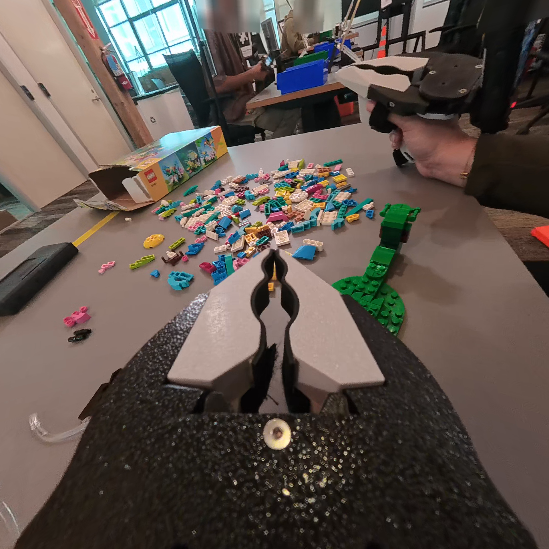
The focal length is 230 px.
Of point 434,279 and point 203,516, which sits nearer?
point 203,516

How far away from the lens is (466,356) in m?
0.147

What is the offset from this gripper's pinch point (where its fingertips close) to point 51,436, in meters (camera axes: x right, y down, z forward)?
(-0.164, 0.134, 0.017)

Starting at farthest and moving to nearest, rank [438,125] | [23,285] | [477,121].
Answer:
1. [23,285]
2. [438,125]
3. [477,121]

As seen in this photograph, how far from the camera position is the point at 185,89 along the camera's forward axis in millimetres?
1760

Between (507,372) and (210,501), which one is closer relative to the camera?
(210,501)

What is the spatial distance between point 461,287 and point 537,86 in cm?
375.4

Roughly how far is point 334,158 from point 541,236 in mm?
1207

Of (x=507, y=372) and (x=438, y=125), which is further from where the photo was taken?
(x=438, y=125)

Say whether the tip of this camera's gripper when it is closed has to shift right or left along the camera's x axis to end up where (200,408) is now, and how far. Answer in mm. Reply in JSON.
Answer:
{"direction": "left", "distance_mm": 19}

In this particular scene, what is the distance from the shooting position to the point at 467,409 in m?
0.129

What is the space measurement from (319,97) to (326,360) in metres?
1.771

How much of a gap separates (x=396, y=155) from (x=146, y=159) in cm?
46.3

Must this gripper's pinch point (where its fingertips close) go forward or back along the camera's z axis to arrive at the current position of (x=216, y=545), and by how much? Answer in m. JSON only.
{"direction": "back", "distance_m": 0.115}

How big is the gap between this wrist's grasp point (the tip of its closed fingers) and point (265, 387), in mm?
95

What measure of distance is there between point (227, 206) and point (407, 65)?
282 mm

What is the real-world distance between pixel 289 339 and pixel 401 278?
166 mm

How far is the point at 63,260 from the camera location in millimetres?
351

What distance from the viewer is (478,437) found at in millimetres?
120

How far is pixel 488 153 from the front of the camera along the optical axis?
24.2 centimetres

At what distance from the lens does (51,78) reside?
3.240 metres

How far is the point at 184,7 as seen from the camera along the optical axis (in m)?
4.457

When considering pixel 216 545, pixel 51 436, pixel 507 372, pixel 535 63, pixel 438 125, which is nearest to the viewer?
pixel 216 545

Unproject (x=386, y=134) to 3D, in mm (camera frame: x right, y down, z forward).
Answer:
(218, -272, 449)

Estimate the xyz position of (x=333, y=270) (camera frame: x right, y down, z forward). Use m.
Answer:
(0.058, -0.004, 0.226)

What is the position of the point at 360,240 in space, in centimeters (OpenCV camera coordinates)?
(9.3, -3.7, 24.9)

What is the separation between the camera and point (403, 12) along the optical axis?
3181mm
